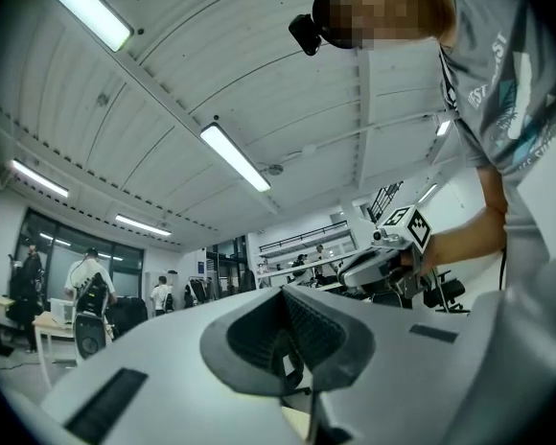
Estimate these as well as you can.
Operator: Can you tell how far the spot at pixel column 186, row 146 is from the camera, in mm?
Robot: I'd say 1533 mm.
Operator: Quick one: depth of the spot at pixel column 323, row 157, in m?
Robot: 2.129 m from the camera.
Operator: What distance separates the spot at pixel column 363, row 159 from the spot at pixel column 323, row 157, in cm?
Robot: Somewhere around 73.1 cm.
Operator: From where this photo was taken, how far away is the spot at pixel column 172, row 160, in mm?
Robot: I'd say 1658 mm.
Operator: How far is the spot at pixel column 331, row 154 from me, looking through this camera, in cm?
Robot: The camera is 209.2 cm from the spot at pixel column 331, row 154.
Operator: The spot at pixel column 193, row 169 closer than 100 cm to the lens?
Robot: no
